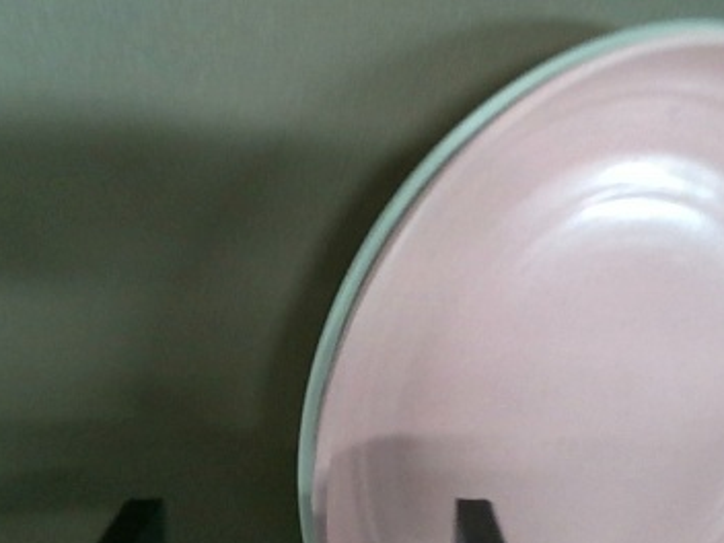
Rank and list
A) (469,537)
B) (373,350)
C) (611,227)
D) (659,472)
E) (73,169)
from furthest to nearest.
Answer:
1. (659,472)
2. (611,227)
3. (373,350)
4. (73,169)
5. (469,537)

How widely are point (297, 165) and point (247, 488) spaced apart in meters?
0.079

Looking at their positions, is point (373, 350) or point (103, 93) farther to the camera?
point (373, 350)

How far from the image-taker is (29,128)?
15.8cm

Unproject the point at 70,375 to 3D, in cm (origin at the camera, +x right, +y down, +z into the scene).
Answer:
(-6.3, 2.2, 17.3)

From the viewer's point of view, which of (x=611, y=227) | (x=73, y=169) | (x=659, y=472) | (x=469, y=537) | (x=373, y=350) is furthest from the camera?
(x=659, y=472)

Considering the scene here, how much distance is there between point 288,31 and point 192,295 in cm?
6.2

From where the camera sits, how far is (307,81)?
0.176m

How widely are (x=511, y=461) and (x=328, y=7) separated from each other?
12.4 cm

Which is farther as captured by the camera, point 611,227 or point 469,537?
point 611,227

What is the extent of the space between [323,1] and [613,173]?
0.084m

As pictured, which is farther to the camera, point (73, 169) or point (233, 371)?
point (233, 371)

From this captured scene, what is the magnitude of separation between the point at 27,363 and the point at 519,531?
13.4cm

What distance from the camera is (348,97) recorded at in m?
0.180

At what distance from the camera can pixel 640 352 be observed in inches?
8.63

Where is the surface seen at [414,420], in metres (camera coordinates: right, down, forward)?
(0.013, 0.036, 0.196)

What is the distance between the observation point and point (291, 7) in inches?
6.71

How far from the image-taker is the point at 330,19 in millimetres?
174

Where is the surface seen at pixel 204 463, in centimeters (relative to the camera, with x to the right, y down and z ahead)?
(-3.7, 4.5, 19.0)

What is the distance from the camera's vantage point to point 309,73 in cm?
17.6

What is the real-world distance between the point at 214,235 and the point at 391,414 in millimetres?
60

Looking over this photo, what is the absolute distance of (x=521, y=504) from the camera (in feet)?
0.710

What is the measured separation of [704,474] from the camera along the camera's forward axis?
0.237 metres
